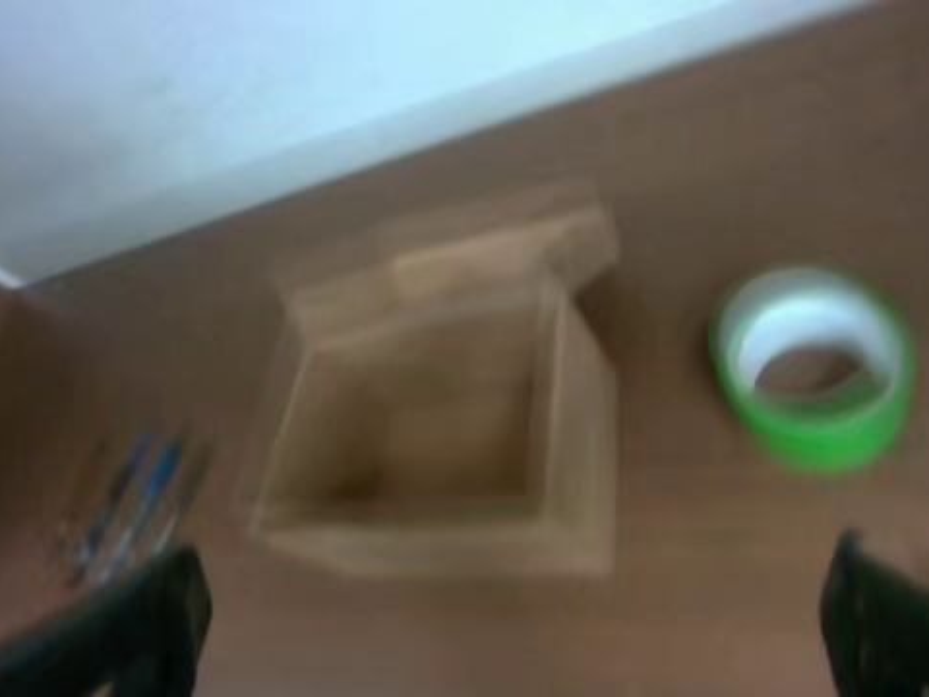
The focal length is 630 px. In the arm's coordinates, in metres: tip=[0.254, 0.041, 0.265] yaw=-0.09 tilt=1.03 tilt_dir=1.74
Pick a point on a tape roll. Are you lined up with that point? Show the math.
Tape roll: pixel (800, 308)
Spot straight below the gripper: (736, 681)
Gap right in the image ≈ 0.071 m
Gap up in the image ≈ 0.191 m
Image right, in the arm's axes = (cos(yaw), sin(yaw)) = (cos(-0.09), sin(-0.09)) = (0.996, -0.090)
Image up, in the arm's axes = (-sin(yaw), cos(yaw)) = (0.090, 0.996)
Move = gap right × image right + gap up × image up = 0.071 × (0.996, -0.090) + 0.191 × (0.090, 0.996) = (0.088, 0.184) m
Goal = tip + move = (0.254, 0.041) + (0.088, 0.184) = (0.342, 0.225) m
Length of the move = √(0.088² + 0.184²) = 0.204 m
Lined up (within 0.02 m)? 0.204 ≥ 0.02, so no
